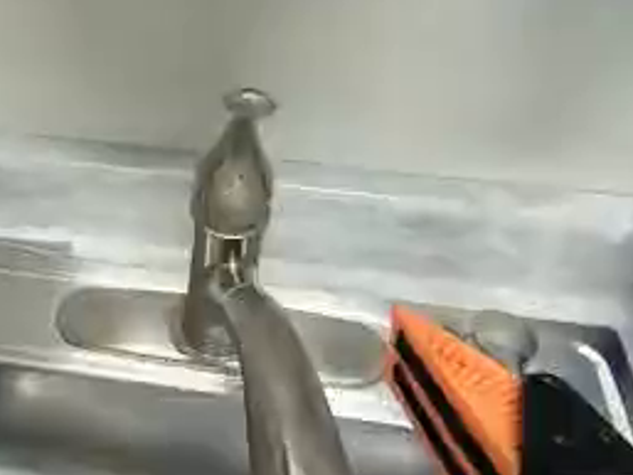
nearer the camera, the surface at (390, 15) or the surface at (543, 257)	The surface at (390, 15)
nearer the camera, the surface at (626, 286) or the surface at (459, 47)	The surface at (459, 47)
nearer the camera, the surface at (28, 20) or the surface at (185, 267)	The surface at (28, 20)
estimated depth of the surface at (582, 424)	5.6 in
